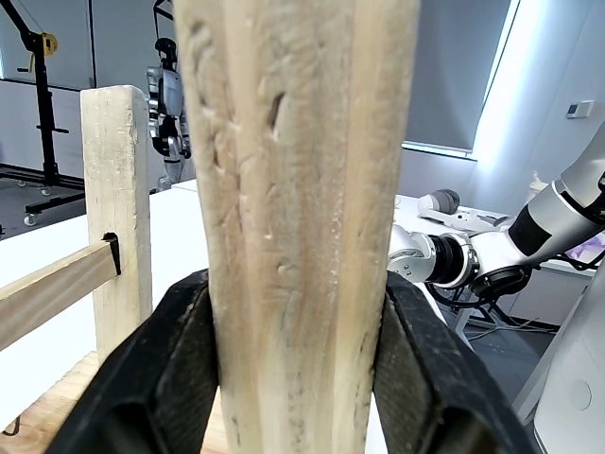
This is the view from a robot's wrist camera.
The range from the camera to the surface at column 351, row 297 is 6.6 cm.
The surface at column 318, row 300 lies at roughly 6.5 cm from the camera.
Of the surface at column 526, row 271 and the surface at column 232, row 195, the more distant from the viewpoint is the surface at column 526, row 271.
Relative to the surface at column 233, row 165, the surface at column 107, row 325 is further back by 15.4 cm.
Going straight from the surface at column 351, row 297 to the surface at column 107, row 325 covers 21.7 cm.
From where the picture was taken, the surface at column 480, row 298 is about 37.2 cm away.
